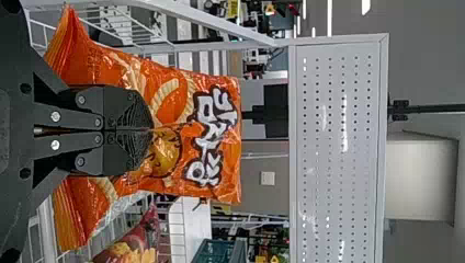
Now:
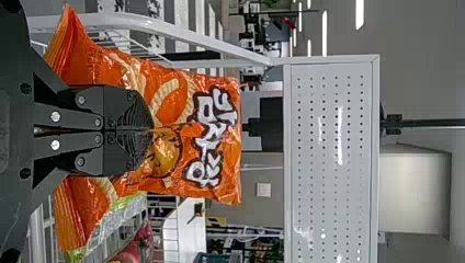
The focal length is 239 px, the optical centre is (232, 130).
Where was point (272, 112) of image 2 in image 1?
[276, 99]
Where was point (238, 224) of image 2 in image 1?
[242, 211]
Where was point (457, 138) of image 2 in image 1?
[462, 124]
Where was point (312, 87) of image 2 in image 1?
[317, 68]
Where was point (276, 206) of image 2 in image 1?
[281, 195]
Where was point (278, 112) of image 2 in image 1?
[282, 99]
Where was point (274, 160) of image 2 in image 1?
[279, 148]
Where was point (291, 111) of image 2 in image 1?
[296, 94]
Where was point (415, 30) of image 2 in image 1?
[424, 13]
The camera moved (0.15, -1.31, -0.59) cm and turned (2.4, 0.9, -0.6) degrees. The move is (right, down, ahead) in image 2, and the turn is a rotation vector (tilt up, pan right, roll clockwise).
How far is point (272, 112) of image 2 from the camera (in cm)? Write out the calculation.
Same point in image 1: (276, 99)
Lens distortion: small
Without the rotation = (276, 99) rotated by (-2.4, -0.9, 0.6) degrees = (272, 110)
Disparity in y = 110 - 112 = -2 px, too small to triangulate
Depth: about 143.7 cm
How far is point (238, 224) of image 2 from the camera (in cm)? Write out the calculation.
Same point in image 1: (242, 211)
Lens distortion: small
Without the rotation = (242, 211) rotated by (-2.4, -0.9, 0.6) degrees = (237, 222)
Disparity in y = 222 - 224 = -2 px, too small to triangulate
Depth: about 222.6 cm
